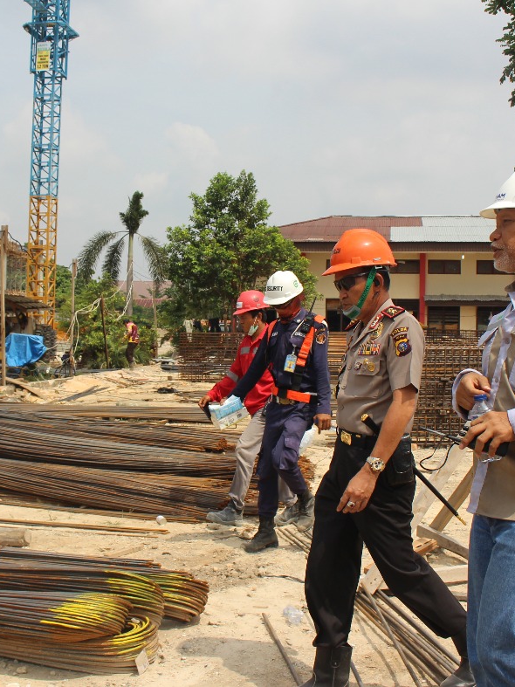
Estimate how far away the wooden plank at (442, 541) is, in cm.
468.4
